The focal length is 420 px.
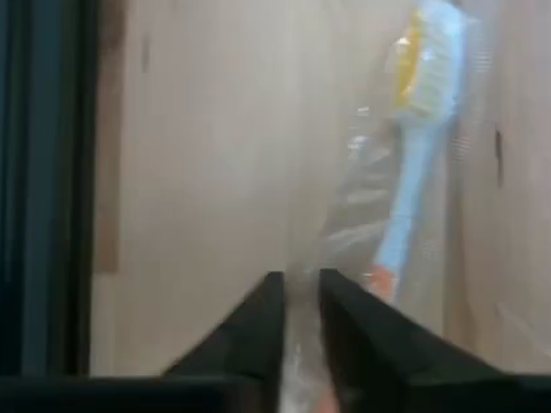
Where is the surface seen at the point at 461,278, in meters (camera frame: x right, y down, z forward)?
(0.042, 0.016, 0.097)

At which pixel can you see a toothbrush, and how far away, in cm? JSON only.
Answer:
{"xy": [412, 163], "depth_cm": 9.7}

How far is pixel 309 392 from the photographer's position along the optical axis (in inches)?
4.03

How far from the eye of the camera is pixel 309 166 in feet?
0.323

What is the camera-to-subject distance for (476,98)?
0.096m

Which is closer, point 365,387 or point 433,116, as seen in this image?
point 365,387

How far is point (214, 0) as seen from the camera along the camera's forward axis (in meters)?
0.101

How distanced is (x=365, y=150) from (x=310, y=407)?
0.063m

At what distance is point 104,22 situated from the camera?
0.107 m

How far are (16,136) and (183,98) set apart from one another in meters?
0.039

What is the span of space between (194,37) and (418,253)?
73 mm

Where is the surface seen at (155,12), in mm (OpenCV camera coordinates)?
(-30, -48, 103)

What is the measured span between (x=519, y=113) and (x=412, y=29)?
1.21 inches

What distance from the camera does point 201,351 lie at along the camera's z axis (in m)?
0.064

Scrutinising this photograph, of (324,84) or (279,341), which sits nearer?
(279,341)

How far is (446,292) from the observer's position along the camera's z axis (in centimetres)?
9.7

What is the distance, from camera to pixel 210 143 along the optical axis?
0.100 meters
